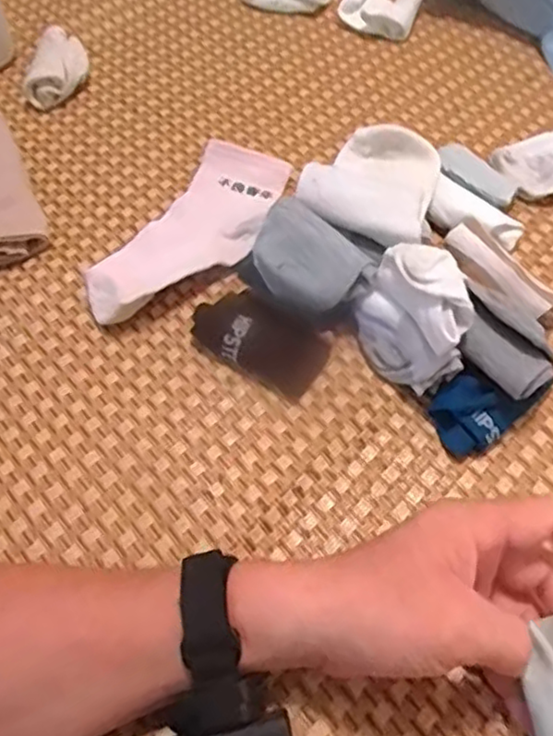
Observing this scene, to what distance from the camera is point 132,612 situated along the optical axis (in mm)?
319

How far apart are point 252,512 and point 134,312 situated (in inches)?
6.65

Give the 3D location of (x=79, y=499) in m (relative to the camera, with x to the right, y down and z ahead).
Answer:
(-0.123, 0.082, 0.420)

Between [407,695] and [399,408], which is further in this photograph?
[399,408]

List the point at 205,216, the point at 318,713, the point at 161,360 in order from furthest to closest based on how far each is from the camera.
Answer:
the point at 205,216 → the point at 161,360 → the point at 318,713

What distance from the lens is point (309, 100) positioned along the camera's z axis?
63.6 cm

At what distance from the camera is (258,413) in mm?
445

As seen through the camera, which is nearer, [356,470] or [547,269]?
[356,470]

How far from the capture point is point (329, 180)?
0.480 m

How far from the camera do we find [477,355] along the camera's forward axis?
409 millimetres

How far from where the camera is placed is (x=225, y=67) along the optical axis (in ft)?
2.183

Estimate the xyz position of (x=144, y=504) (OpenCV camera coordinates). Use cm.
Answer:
(-8.1, 8.4, 41.4)

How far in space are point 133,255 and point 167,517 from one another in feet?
0.675

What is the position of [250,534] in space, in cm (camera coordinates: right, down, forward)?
(-1.5, 9.9, 40.2)

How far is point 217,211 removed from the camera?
531mm

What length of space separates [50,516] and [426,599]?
0.788 feet

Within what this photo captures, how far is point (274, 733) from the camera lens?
0.309 m

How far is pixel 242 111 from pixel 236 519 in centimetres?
40.2

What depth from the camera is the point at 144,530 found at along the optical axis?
40.8 centimetres

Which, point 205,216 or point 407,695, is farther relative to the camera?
point 205,216

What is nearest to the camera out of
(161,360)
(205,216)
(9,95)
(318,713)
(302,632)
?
(302,632)

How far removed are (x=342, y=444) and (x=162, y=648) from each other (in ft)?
0.553

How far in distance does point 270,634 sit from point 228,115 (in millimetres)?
475
